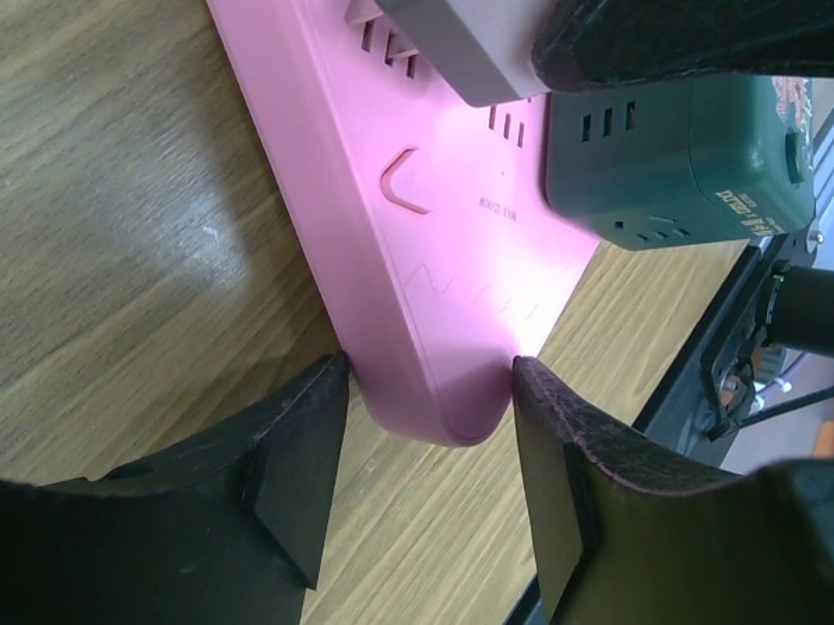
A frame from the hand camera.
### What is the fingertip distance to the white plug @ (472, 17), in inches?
About 3.5 inches.

